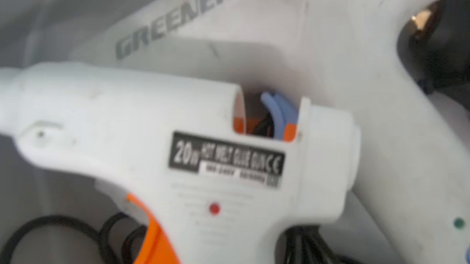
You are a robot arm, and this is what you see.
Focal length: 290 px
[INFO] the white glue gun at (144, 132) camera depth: 3 in.
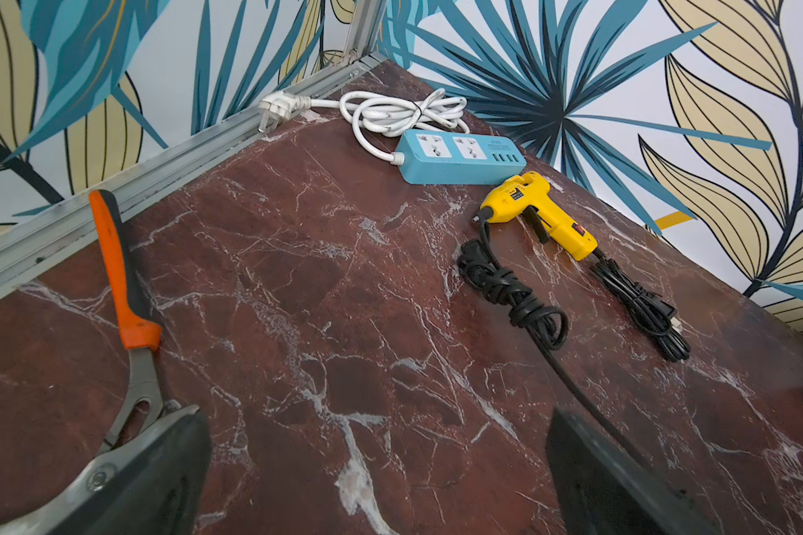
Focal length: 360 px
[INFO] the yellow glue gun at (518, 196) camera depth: 15 in.
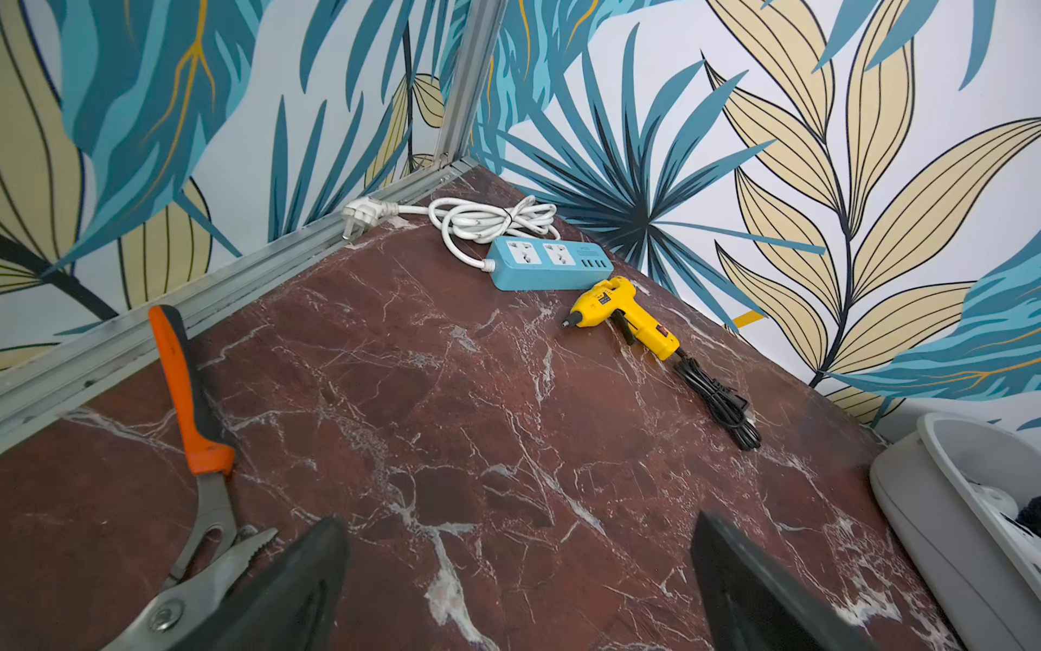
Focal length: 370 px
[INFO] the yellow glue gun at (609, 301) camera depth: 16 in.
